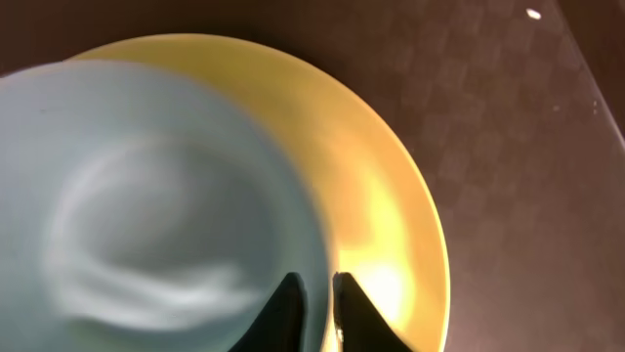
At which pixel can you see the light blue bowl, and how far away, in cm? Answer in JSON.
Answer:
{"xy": [146, 204], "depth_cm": 12.1}

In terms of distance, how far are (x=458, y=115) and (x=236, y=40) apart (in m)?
0.096

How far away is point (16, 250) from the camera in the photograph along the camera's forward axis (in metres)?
0.109

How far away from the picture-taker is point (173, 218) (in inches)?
4.83

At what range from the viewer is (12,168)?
4.04 inches

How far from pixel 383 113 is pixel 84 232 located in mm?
127

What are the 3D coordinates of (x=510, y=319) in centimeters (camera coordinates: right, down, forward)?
(8.7, 6.3, 14.0)

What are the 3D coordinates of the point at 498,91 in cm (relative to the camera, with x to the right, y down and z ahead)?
(8.0, -3.7, 13.7)

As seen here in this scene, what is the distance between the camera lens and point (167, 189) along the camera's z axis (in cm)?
12.1

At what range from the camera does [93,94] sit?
0.101m

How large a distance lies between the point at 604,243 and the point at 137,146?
0.201m

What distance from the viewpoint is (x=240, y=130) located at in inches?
4.62

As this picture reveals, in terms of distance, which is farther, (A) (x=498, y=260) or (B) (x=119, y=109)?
(A) (x=498, y=260)

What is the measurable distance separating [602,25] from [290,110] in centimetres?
13.9

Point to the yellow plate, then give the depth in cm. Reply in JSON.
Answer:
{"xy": [392, 196], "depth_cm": 12.3}

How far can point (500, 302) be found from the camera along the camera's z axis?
13.9 centimetres

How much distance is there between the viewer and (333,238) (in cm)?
12.6

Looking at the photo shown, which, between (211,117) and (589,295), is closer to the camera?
(211,117)
